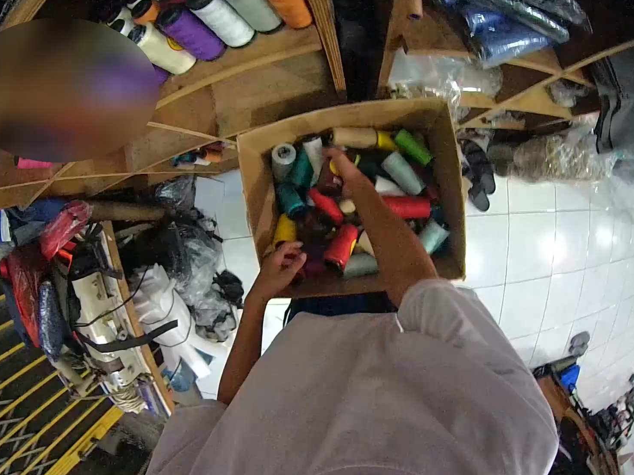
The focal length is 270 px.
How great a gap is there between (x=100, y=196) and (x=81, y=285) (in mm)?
510

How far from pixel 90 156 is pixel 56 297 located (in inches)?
20.18

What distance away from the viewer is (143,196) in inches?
43.96

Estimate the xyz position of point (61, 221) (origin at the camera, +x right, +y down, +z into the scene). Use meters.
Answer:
(-0.899, -0.078, 0.611)

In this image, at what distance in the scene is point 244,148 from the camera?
51.8cm

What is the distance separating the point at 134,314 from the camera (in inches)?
31.52

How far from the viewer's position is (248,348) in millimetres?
412

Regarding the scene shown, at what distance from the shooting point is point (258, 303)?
0.45 m

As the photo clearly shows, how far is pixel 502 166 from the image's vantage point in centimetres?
99.0

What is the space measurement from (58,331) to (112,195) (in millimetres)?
691

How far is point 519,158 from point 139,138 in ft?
4.67

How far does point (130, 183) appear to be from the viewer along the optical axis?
1017 millimetres

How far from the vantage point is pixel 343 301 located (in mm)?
560

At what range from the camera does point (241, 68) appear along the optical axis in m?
0.29

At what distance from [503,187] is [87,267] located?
1.89m

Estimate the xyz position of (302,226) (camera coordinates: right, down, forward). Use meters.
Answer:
(-0.038, -0.030, 0.682)

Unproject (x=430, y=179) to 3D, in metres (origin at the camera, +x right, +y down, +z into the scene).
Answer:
(0.265, -0.137, 0.569)

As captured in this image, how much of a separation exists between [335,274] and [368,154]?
291 mm
